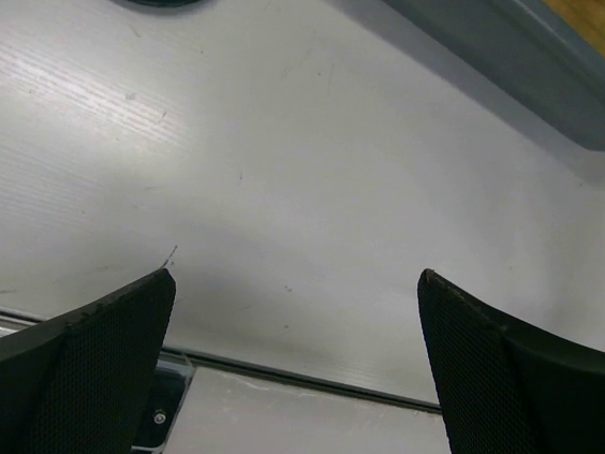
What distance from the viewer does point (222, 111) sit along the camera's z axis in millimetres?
373

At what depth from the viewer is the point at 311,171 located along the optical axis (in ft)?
1.356

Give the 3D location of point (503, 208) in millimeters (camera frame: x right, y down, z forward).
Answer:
(250, -23, 516)

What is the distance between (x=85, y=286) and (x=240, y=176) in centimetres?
16.1

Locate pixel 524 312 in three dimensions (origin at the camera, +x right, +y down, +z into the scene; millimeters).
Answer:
(299, 116, 560)

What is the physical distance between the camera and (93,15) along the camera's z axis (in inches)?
12.84

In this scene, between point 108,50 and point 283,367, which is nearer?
point 108,50

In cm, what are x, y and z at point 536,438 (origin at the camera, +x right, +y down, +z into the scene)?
(3.8, 3.4, 6.7)

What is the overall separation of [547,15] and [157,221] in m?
0.352

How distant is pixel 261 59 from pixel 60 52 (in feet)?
0.522

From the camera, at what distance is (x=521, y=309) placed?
558 mm

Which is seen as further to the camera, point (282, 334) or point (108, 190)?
point (282, 334)

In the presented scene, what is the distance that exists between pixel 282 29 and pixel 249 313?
0.268 m

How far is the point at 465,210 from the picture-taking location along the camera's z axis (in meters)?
0.493

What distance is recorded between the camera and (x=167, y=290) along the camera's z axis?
5.66 inches

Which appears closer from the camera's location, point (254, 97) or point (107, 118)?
point (107, 118)

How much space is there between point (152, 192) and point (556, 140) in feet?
1.617

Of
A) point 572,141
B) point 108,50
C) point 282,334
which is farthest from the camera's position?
point 572,141

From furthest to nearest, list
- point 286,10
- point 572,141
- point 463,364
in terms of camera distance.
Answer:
1. point 572,141
2. point 286,10
3. point 463,364

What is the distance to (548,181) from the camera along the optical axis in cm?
54.0

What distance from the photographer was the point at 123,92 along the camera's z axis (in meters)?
0.342

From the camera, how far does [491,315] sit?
0.323ft

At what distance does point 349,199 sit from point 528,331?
34.8 cm
